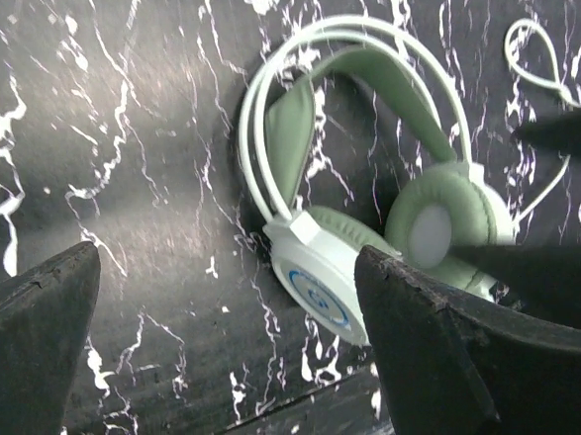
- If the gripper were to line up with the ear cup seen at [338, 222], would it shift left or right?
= right
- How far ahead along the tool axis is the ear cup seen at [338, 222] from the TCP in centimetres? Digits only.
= 8.1
